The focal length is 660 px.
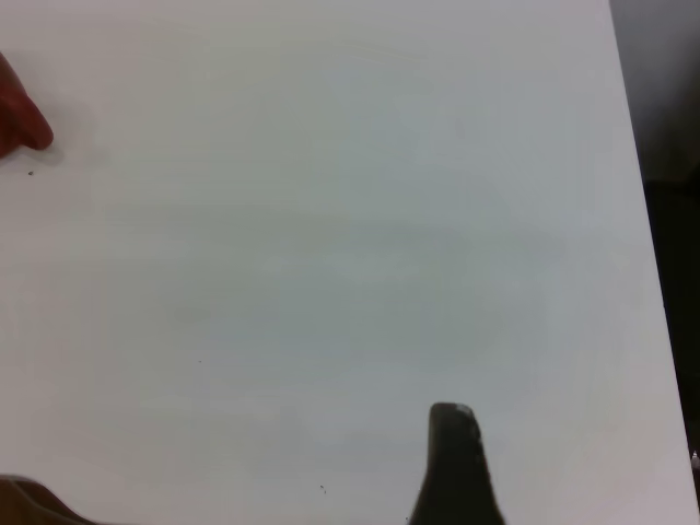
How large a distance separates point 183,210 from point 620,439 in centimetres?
37.2

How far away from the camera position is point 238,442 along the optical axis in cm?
45.8

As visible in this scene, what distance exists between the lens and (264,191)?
0.556 m

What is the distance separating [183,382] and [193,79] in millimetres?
289

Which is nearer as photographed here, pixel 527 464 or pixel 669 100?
pixel 527 464

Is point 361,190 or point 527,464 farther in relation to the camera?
point 361,190

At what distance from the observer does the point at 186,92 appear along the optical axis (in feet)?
1.986

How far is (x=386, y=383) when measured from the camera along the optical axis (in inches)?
18.92

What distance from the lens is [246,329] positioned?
497 millimetres

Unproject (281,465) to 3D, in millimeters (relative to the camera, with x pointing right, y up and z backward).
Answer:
(-42, -134, -452)

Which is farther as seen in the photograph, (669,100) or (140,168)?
(669,100)

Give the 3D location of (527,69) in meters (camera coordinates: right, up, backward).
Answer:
(0.172, 0.186, -0.628)

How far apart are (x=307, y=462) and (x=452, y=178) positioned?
26.4cm

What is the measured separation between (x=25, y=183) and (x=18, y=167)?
0.018m

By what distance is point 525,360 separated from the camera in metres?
0.491

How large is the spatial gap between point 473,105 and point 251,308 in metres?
0.278

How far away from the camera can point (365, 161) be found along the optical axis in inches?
22.59

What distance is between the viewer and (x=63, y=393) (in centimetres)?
47.2

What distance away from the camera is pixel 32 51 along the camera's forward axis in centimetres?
62.3

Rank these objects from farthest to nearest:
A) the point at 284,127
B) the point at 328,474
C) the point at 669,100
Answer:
the point at 669,100, the point at 284,127, the point at 328,474

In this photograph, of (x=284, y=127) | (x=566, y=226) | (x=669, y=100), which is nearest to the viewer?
(x=566, y=226)

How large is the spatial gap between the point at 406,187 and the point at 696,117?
0.799 m

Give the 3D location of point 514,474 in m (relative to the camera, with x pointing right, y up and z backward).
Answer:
(0.115, -0.139, -0.453)
